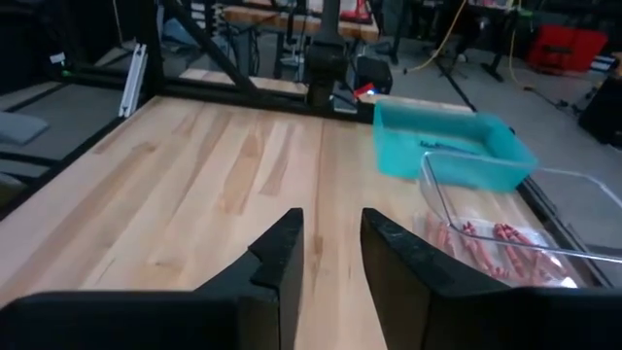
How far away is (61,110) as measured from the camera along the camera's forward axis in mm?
611

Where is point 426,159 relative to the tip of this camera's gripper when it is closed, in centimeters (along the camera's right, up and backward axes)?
(14.1, 3.6, -29.1)

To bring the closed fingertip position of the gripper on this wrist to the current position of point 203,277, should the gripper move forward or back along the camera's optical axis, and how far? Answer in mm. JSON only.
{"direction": "forward", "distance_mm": 233}

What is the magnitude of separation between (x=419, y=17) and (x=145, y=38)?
445.1 centimetres

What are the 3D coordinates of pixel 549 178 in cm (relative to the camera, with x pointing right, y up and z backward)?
(36.0, -0.7, -46.4)

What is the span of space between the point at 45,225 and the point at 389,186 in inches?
18.54

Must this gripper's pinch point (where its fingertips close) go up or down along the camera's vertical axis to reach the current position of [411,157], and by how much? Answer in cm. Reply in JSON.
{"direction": "up", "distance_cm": 4.4}

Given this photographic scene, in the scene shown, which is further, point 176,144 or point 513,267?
point 176,144

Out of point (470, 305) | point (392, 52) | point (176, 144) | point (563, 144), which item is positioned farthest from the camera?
point (392, 52)

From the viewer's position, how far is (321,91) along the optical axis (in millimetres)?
668

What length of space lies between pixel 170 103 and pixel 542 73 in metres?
5.33

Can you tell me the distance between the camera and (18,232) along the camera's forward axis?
0.36m

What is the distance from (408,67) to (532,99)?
4.627 feet

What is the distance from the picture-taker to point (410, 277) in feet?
0.23

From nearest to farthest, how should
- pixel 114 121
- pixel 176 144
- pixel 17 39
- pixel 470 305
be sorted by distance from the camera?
pixel 470 305
pixel 176 144
pixel 114 121
pixel 17 39

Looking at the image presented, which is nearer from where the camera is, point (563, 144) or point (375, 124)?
point (375, 124)

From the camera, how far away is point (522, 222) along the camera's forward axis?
18.91 inches

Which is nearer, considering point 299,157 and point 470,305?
point 470,305

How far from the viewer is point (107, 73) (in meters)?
0.71

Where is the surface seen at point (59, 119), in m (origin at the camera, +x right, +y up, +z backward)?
(-0.464, 0.102, -0.587)

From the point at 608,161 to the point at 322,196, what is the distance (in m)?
3.08

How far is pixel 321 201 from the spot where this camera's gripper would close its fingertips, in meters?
0.36

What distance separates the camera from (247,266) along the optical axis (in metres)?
0.07

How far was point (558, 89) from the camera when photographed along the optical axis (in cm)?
384.3

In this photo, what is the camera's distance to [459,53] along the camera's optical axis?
4.14m

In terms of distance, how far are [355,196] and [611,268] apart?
0.33 m

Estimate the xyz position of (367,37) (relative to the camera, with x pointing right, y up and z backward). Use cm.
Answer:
(29.2, 65.3, -151.1)
